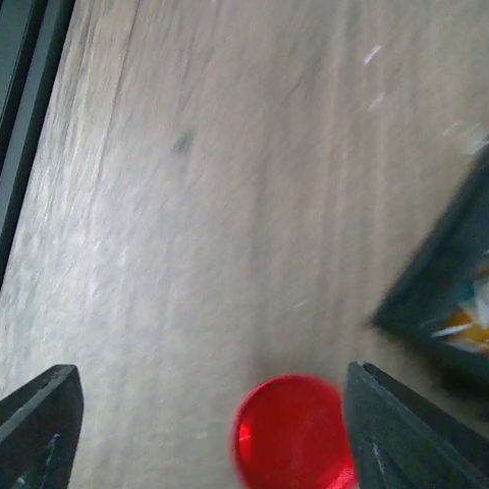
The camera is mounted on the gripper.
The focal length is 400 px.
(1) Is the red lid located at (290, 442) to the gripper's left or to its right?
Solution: Right
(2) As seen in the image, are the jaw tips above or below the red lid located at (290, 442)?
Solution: Above
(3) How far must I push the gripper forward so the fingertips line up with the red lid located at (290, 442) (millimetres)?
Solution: 69 mm
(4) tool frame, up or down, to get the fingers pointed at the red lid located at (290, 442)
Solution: Down
